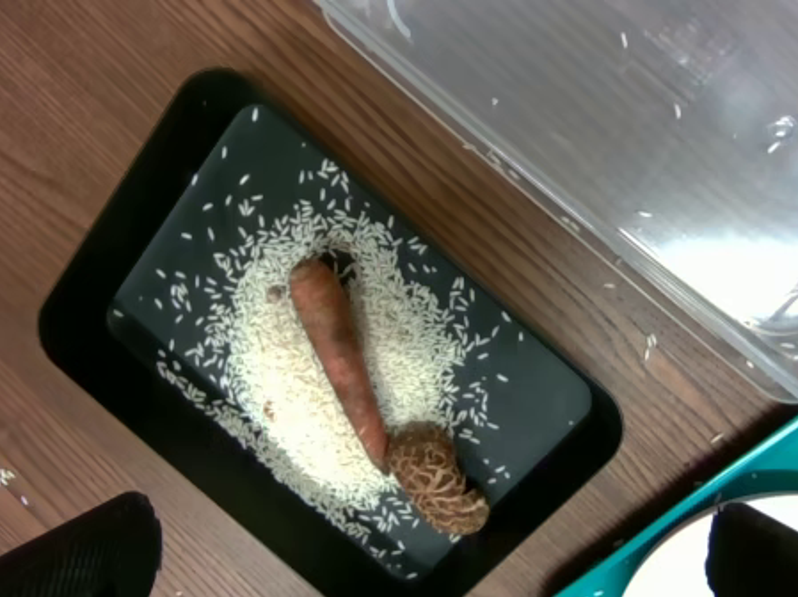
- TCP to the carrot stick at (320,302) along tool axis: 20.0cm.
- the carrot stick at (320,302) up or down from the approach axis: Down.
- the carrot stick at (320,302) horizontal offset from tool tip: 5.8cm left.
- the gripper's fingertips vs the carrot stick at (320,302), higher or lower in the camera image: Lower.
